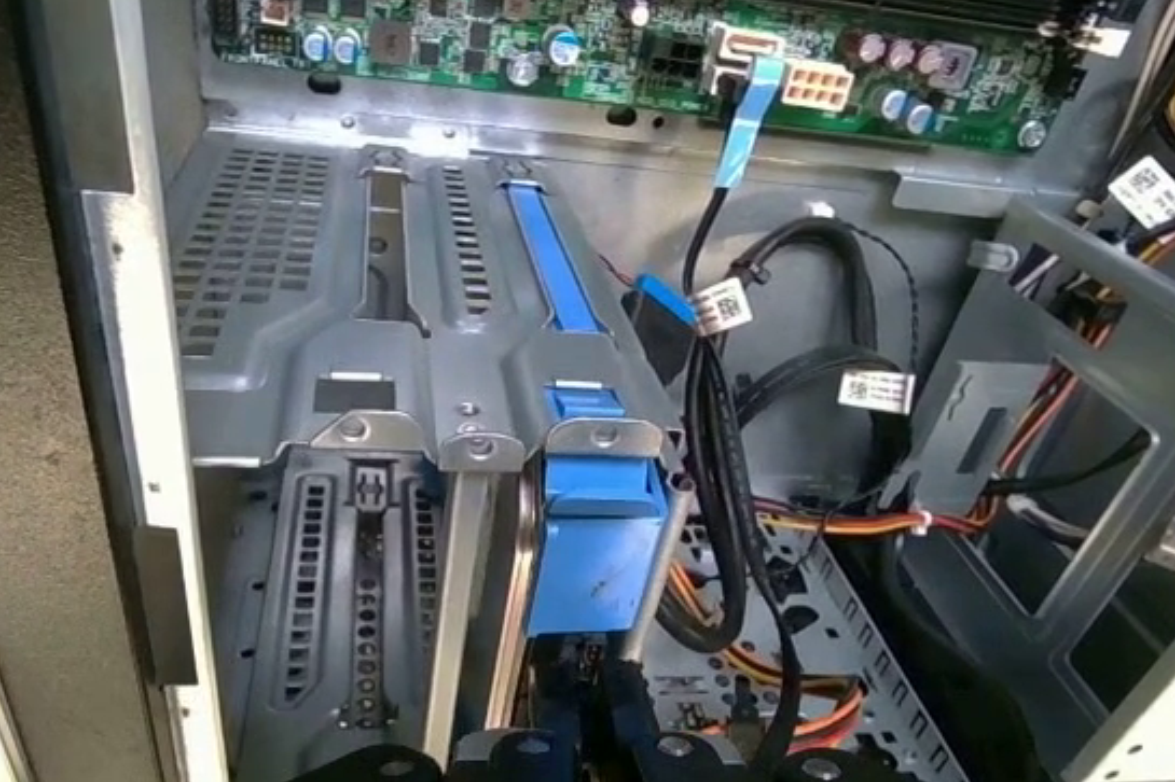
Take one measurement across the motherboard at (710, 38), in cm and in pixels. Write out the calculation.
Physical size ≈ 23.9 cm
Opposite edges: (212, 38), (1122, 38)
Size in pixels = 1122 - 212 = 910 px
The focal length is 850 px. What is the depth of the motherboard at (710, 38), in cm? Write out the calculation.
Distance = focal length × physical size / size in pixels = 850 × 23.9 / 910 = 22.3 cm
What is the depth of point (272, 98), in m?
0.234
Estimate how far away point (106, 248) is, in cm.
9.0
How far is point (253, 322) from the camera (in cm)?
15.1
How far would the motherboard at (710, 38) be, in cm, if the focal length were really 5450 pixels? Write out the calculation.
Distance = focal length × physical size / size in pixels = 5450 × 23.9 / 910 = 143.1 cm
